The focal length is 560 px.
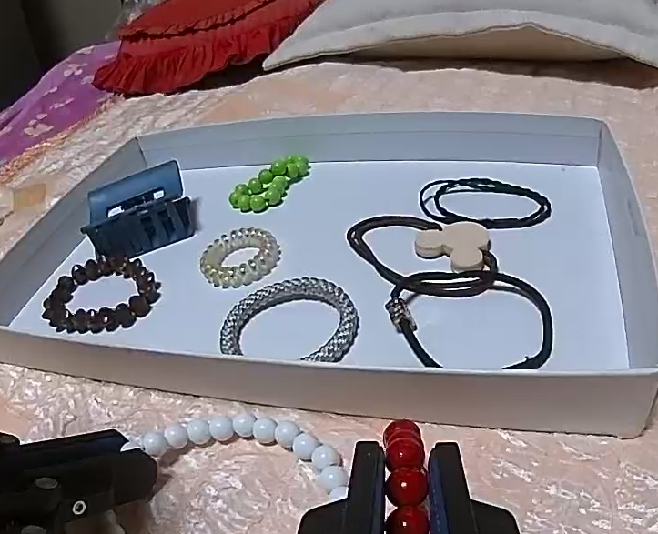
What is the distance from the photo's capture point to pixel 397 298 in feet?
0.770

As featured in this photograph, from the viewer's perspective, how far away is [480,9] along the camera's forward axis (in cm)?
45.8

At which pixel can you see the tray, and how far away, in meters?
[649, 392], 0.153 meters

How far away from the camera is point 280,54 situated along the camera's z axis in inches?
22.05

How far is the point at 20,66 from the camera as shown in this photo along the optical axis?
4.647 feet

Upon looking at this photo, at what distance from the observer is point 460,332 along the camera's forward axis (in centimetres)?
22.4

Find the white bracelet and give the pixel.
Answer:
(242, 429)

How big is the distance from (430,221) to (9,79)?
62.04 inches

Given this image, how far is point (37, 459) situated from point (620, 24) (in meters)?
0.491

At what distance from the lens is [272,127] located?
0.377 metres

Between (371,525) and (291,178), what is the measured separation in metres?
0.297

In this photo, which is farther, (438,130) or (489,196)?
(438,130)

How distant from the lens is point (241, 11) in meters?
0.594

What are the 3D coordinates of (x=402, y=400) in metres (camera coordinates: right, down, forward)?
(0.025, 0.045, 0.184)

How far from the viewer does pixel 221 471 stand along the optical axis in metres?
0.192

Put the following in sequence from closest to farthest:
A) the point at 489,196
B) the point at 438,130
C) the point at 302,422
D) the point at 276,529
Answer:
the point at 276,529, the point at 302,422, the point at 489,196, the point at 438,130

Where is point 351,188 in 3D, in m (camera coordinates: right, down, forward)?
(0.013, -0.047, 0.337)

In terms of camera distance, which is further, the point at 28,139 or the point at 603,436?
the point at 28,139

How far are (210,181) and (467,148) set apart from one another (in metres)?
0.175
